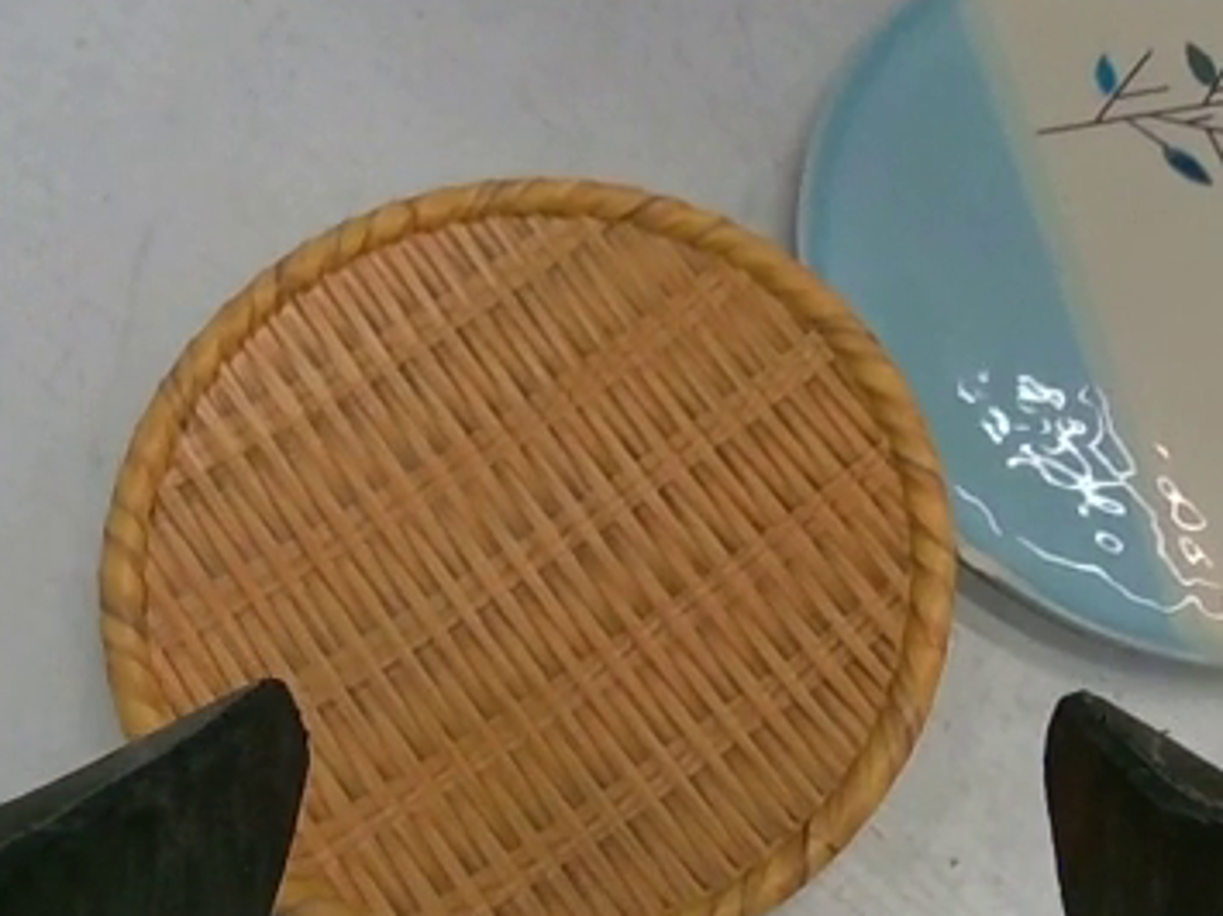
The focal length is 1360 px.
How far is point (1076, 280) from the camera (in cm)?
32.7
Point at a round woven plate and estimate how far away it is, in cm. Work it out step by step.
Position in the image: (532, 470)
Endpoints: (272, 266), (798, 885)
Apparent size = √((798 − 272)² + (885 − 266)²) = 812 px
Real size ≈ 17.7 cm
Distance from the camera = focal length × real size / apparent size = 1360 × 17.7 / 812 = 29.6 cm
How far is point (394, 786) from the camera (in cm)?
27.6
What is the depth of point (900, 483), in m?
0.293
